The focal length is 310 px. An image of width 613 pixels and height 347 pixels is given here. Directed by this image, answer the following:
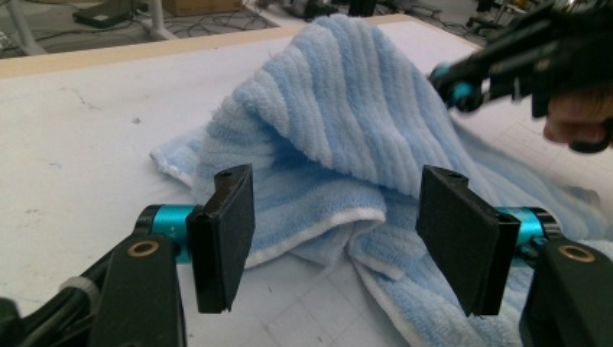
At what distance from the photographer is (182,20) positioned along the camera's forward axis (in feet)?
6.399

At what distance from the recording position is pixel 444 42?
20.13 inches

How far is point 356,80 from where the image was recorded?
0.493 feet

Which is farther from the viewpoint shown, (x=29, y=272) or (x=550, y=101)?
(x=550, y=101)

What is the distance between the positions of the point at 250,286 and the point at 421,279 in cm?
8.8

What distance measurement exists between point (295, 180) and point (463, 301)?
102 mm

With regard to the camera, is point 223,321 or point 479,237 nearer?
point 479,237

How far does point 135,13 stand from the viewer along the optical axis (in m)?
1.853

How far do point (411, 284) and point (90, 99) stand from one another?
255 mm

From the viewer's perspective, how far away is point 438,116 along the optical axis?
16.0cm

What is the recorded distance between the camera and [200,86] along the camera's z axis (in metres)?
0.274

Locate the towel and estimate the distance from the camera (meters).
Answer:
(347, 109), 0.148 meters

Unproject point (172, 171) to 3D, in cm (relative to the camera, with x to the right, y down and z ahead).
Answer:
(-8.2, -0.1, 19.2)

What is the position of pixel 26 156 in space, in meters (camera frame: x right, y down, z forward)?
(-0.164, -0.009, 0.183)

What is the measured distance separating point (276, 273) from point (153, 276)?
10.6 centimetres

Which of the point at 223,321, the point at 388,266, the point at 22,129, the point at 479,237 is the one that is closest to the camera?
the point at 479,237

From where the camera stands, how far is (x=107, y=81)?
25.4cm

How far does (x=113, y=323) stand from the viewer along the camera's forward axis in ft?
0.153
